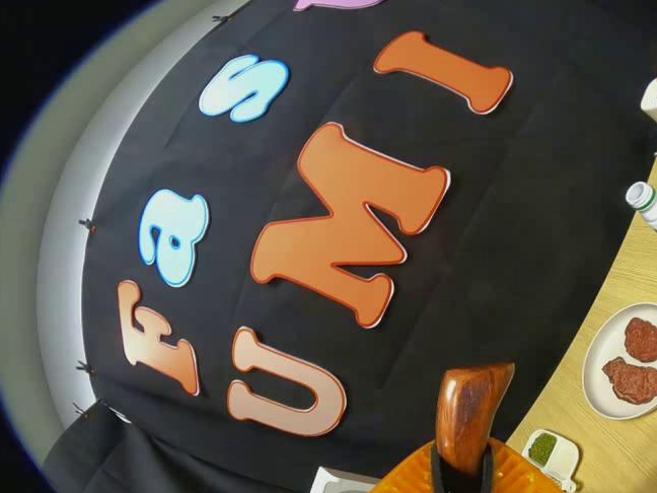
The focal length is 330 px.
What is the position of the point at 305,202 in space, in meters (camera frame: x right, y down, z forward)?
(-0.049, -0.097, 0.638)

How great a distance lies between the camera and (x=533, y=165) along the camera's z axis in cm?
51.5

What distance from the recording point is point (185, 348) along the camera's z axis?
0.770 metres

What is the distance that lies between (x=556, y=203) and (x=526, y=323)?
290 mm

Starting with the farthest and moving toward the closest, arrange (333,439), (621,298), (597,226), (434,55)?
1. (333,439)
2. (434,55)
3. (597,226)
4. (621,298)

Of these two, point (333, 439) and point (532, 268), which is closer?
point (532, 268)

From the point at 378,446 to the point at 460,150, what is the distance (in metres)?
0.799

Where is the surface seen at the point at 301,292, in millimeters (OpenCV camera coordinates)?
(-57, 103, 658)

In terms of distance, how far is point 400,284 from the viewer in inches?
23.82

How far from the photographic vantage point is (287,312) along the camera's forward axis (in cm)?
67.2

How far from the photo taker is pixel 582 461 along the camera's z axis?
0.280 m

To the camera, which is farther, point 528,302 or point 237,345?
point 237,345

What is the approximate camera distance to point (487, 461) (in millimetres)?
83

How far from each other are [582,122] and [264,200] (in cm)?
67.7

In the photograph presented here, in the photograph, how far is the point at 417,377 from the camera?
0.618 metres

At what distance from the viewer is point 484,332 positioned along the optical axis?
1.874 feet

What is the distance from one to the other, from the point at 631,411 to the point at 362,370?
530 mm

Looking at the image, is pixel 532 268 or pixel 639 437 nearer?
pixel 639 437

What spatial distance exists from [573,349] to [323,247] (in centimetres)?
55.3

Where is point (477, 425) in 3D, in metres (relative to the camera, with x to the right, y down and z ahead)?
(0.048, 0.073, 0.090)

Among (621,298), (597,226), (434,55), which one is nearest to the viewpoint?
(621,298)

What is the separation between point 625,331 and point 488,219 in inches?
13.51

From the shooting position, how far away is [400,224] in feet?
1.943
